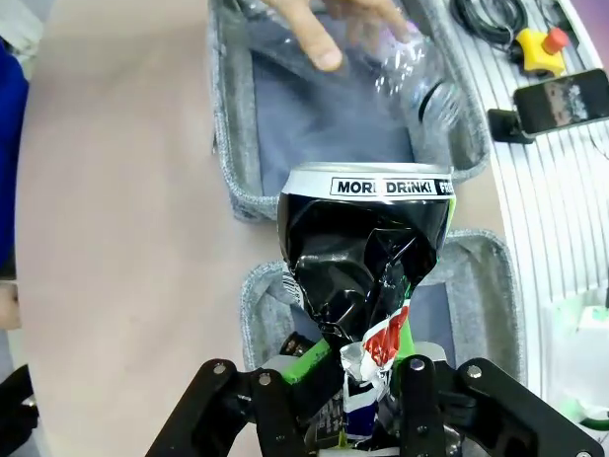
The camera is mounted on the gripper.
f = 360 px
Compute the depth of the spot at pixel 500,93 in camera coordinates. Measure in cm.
It's about 51.8 cm away.
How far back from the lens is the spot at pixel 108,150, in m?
Looks like 0.369 m.
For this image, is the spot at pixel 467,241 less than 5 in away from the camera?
No.
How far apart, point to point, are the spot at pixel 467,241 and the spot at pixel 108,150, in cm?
My estimate is 39.3 cm.
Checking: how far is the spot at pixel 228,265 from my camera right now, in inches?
The spot at pixel 228,265 sits about 13.8 in away.
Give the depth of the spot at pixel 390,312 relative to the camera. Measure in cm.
Looks like 10.5 cm.
